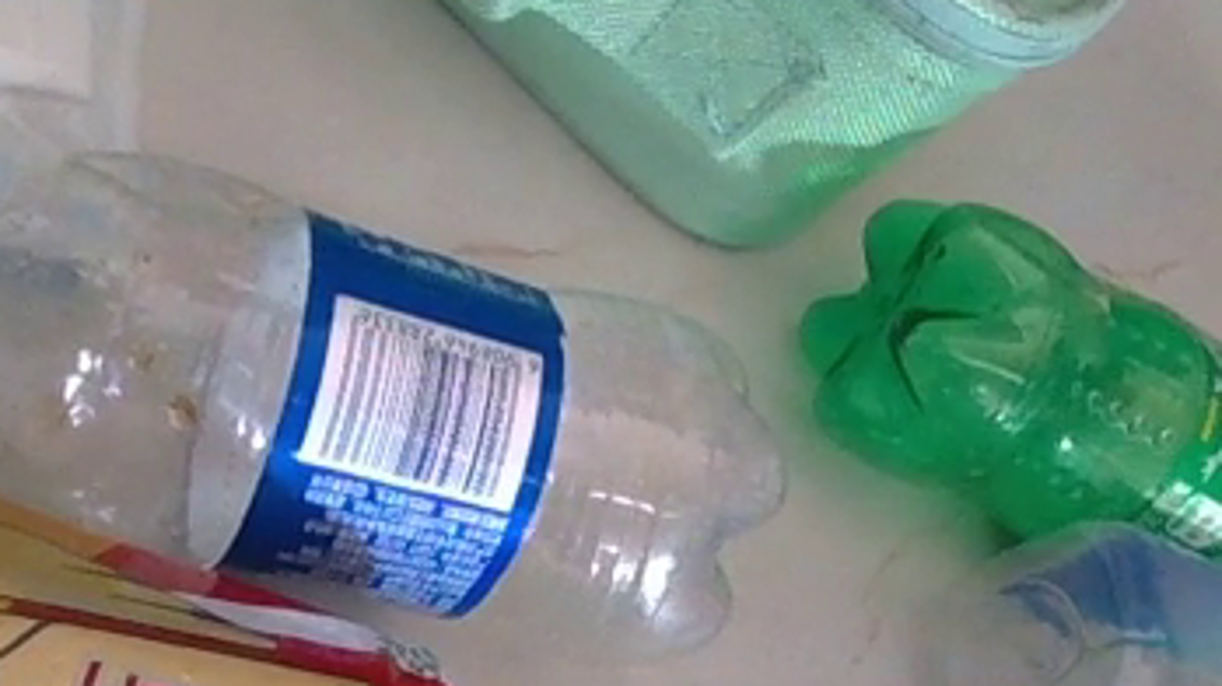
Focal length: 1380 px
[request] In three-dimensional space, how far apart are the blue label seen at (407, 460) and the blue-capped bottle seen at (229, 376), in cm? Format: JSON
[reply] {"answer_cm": 2.8}
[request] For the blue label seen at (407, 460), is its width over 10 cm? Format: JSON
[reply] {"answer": false}
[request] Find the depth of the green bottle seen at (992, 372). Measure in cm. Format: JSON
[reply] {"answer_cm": 28.0}
